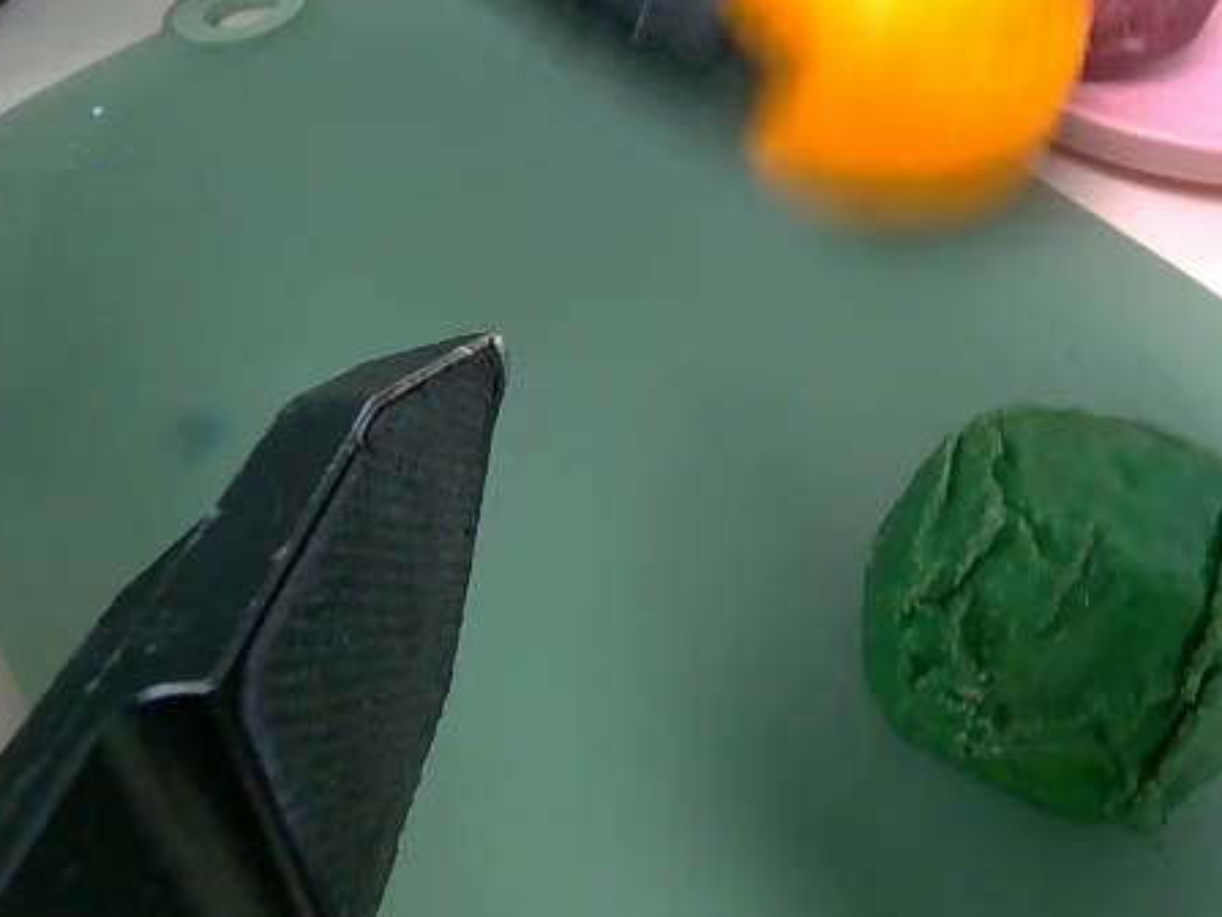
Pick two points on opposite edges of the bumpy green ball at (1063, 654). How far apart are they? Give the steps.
True size: about 5.6 cm
Endpoints: (1004, 790), (1162, 430)
Size in pixels = sqrt((1162 - 1004)^2 + (790 - 430)^2) = 393 px
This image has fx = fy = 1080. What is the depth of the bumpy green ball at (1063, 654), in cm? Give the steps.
Distance from the camera = focal length * true size / size in pixels = 1080 * 5.6 / 393 = 15.4 cm
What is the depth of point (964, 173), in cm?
18.0
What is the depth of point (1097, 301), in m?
0.22
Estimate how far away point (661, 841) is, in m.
0.15
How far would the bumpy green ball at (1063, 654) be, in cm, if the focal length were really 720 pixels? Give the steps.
Distance from the camera = focal length * true size / size in pixels = 720 * 5.6 / 393 = 10.3 cm
